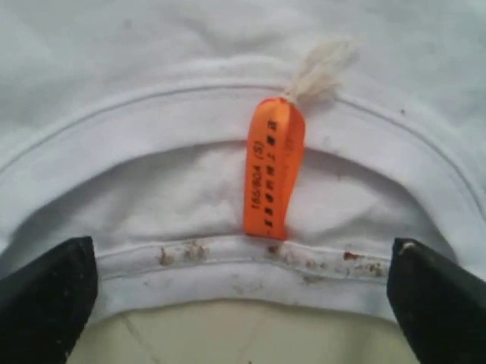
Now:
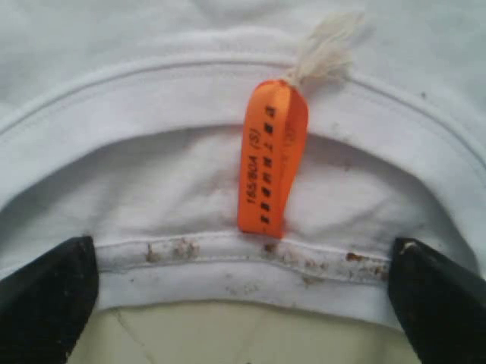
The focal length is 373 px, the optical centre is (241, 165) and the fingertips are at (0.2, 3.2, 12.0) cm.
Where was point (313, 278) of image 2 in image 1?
[313, 277]
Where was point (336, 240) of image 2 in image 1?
[334, 242]
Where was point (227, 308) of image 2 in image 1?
[231, 307]
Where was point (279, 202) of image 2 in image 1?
[282, 207]
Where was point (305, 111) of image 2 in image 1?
[303, 125]
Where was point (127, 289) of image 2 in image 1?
[141, 292]
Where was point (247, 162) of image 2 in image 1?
[252, 171]
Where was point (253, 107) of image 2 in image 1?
[256, 122]
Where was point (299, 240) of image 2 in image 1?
[300, 243]
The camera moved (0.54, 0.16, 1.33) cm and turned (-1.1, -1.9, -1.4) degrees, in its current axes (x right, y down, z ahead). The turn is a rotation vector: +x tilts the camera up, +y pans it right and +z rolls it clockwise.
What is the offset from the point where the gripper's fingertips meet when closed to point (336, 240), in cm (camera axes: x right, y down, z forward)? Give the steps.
Same point in image 1: (334, 242)
Lens distortion: small
With the camera's turn undone = (334, 242) rotated by (1.1, 1.9, 1.4) degrees = (345, 238)
Disparity in x = 345 − 336 = 9 px, too small to triangulate
Depth by eye ≈ 12.2 cm
Right of the camera = (x − centre x) × depth ÷ focal length = (336 − 241) × 12.2 ÷ 373 = 3.1 cm
Down from the camera = (y − centre y) × depth ÷ focal length = (240 − 165) × 12.2 ÷ 373 = 2.5 cm
From the fingertips = (right, down, depth) − fingertips = (3.1, 2.5, 12.2) − (0.2, 3.2, 12.0) = (2.9, -0.7, 0.2) cm
Is that point where the fingertips would close? maybe
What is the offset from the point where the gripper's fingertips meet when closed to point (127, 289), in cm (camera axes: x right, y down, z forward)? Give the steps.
Same point in image 1: (141, 292)
Lens distortion: small
With the camera's turn undone = (141, 292) rotated by (1.1, 1.9, 1.4) degrees = (152, 281)
Disparity in x = 152 − 127 = 25 px
Pixels from centre = 152 − 241 = -89 px
Depth = (focal length × move right − pixels from centre × move ahead) ÷ disparity = (373 × 0.54 − (-89) × 1.33) ÷ 25 = (201.42 − (-118.37)) ÷ 25 = 319.79 ÷ 25 = 12.8 cm
Right of the camera = (x − centre x) × depth ÷ focal length = (127 − 241) × 12.8 ÷ 373 = -3.9 cm
Down from the camera = (y − centre y) × depth ÷ focal length = (289 − 165) × 12.8 ÷ 373 = 4.3 cm
From the fingertips = (right, down, depth) − fingertips = (-3.9, 4.3, 12.8) − (0.2, 3.2, 12.0) = (-4.1, 1.1, 0.8) cm
Is that point where the fingertips would close? maybe
